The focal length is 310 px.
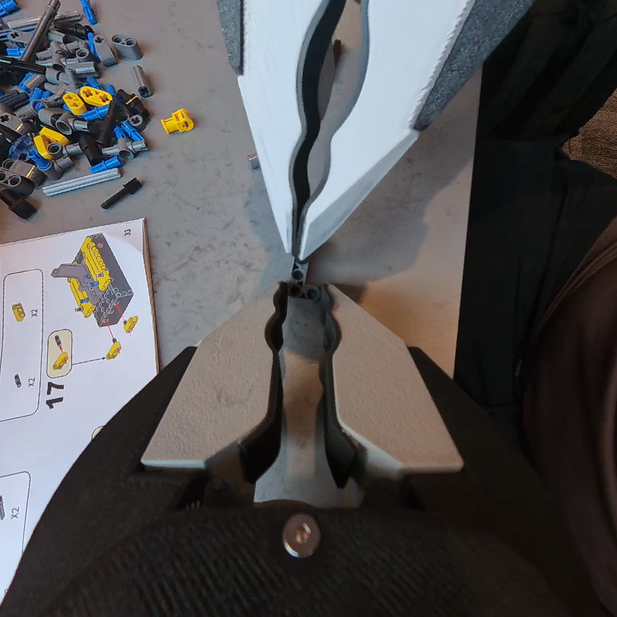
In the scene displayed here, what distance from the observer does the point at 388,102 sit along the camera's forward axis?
0.302ft

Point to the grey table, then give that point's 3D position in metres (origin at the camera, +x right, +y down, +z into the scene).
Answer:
[207,202], at (-0.054, -0.056, 0.168)

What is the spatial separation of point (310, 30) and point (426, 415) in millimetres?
107

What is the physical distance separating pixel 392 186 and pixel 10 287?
0.656 feet

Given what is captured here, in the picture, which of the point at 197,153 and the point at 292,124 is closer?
the point at 292,124

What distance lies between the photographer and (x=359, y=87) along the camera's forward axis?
0.09m

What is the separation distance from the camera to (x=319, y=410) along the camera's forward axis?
140mm

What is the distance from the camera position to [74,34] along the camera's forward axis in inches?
7.64

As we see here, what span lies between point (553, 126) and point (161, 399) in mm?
899

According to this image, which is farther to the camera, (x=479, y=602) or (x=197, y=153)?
(x=197, y=153)

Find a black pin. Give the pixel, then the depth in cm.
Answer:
[121,193], 16.4 cm

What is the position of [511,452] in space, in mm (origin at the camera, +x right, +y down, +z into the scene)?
(43, 31, 66)

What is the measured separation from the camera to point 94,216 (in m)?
0.17

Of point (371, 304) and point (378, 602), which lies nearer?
point (378, 602)

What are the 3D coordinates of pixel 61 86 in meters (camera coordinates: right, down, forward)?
(-0.138, -0.124, 0.177)

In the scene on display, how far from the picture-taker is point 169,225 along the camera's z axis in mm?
164

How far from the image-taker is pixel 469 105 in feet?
0.61

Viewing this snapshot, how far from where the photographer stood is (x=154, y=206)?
0.17m

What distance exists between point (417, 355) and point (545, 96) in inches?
32.05

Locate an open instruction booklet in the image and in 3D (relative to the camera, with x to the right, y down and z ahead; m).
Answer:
[33,347], at (-0.128, 0.019, 0.144)

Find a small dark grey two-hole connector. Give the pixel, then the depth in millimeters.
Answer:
[305,292], 147 millimeters
